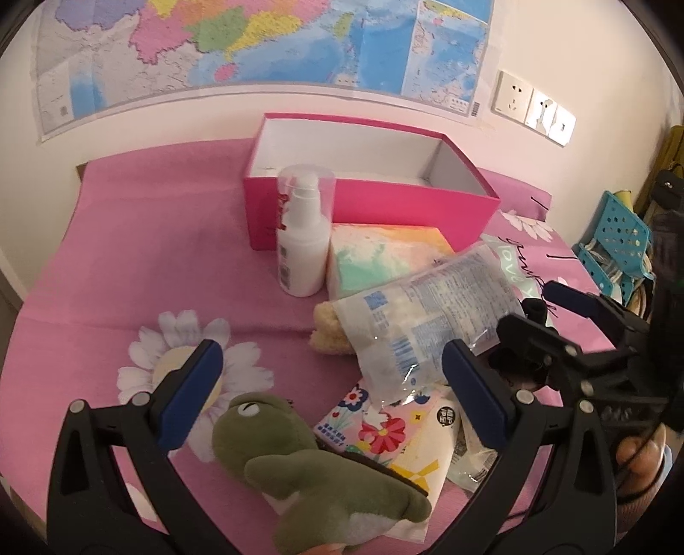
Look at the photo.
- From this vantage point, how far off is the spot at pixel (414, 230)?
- Around 249 mm.
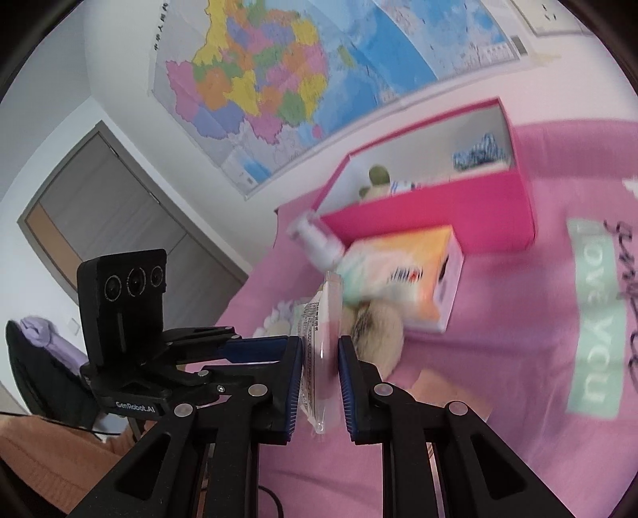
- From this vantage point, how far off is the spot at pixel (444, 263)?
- Around 185 mm.
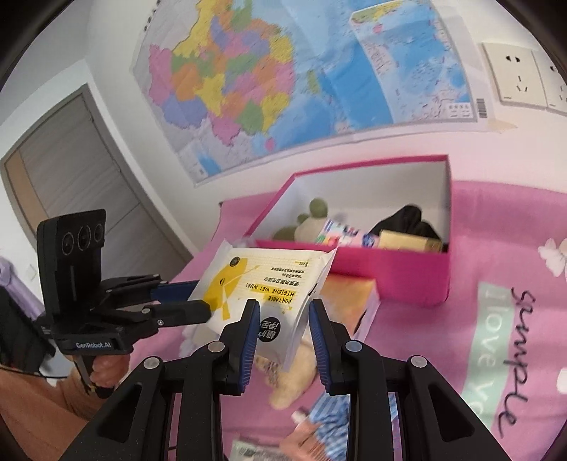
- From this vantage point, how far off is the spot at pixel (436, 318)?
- Around 184 mm.
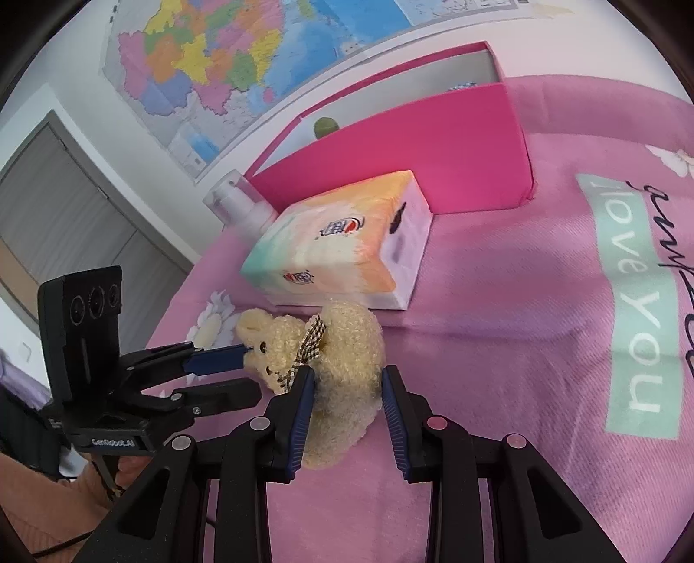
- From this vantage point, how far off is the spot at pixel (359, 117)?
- Around 293 mm.
